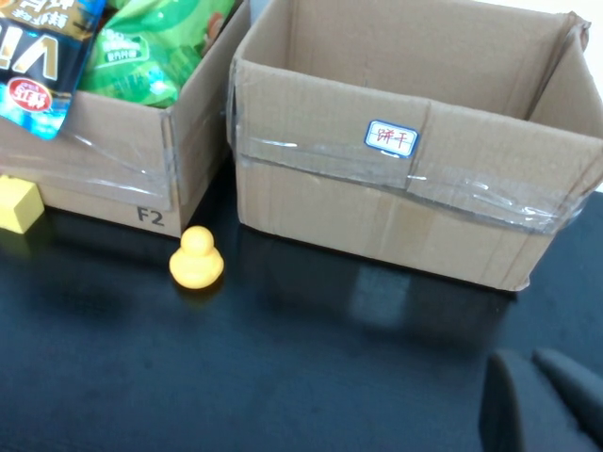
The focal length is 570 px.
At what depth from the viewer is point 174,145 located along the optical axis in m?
0.467

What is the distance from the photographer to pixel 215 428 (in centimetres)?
42.8

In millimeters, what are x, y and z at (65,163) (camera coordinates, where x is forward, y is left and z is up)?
(505, 206, 66)

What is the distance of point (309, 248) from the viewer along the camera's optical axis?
558mm

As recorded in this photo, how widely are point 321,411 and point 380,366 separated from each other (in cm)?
6.6

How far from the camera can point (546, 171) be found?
42.1 centimetres

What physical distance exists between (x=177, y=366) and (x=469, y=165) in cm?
27.7

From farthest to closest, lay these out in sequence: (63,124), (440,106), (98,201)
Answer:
(98,201) → (63,124) → (440,106)

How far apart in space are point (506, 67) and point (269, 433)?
15.91 inches

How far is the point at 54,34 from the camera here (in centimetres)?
43.3

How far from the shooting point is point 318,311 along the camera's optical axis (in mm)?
510

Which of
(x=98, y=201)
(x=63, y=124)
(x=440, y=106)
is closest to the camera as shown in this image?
(x=440, y=106)

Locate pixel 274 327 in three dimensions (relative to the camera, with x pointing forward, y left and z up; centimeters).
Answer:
(49.4, 2.2, -7.7)

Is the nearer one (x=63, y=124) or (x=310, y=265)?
(x=63, y=124)

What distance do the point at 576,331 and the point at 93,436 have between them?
1.368 feet

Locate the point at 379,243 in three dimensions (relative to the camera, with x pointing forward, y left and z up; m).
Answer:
(0.535, -0.074, -0.004)

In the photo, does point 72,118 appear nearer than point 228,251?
Yes

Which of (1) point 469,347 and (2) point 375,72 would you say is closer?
(1) point 469,347

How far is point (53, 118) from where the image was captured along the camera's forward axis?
17.46 inches

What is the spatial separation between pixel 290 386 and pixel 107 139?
25.0 centimetres

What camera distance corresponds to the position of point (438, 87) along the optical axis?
0.589m

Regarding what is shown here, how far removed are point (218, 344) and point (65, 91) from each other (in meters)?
0.232

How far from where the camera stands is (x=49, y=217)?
55.1 cm
